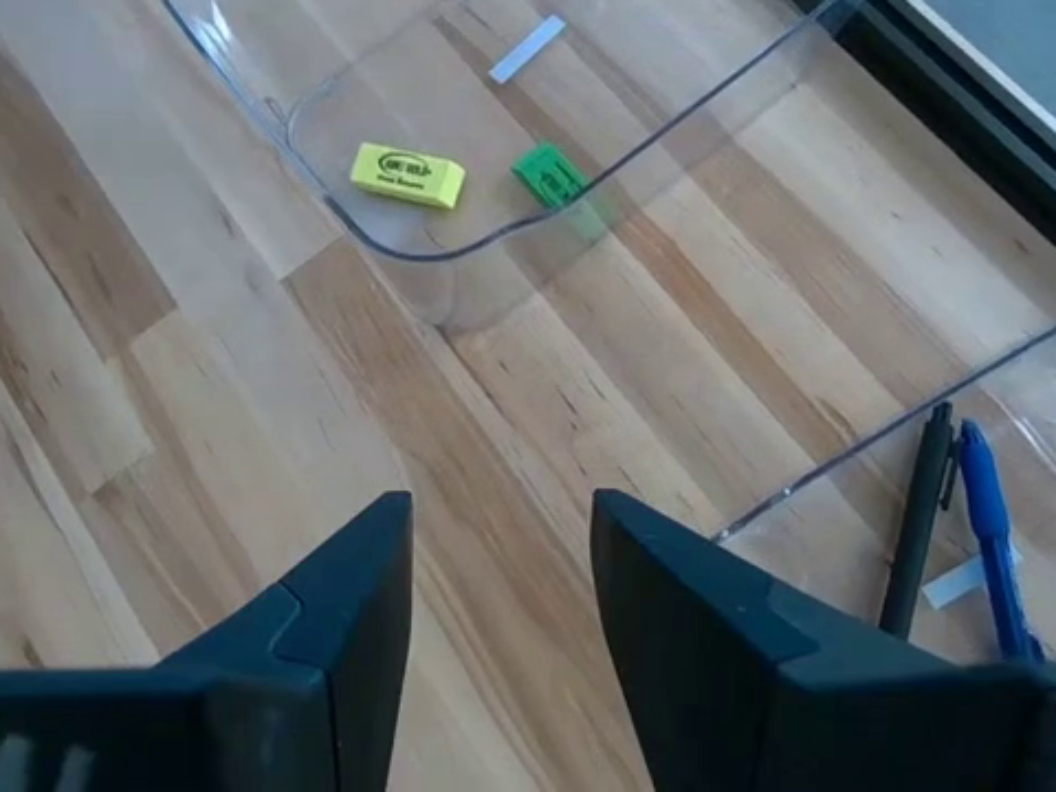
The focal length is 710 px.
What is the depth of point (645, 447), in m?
0.30
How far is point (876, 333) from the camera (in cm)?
30.2
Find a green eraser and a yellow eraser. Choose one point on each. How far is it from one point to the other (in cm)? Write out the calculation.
Green eraser: at (551, 177), depth ≈ 32.1 cm
Yellow eraser: at (410, 172), depth ≈ 32.6 cm
Offset in the image plane ≈ 6.4 cm
Depth offset = 32.6 - 32.1 = 0.5 cm
Straight-line distance = √(offset in the image plane² + depth offset²) = √(6.4² + 0.5²) = 6.4 cm
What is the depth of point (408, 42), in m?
0.35
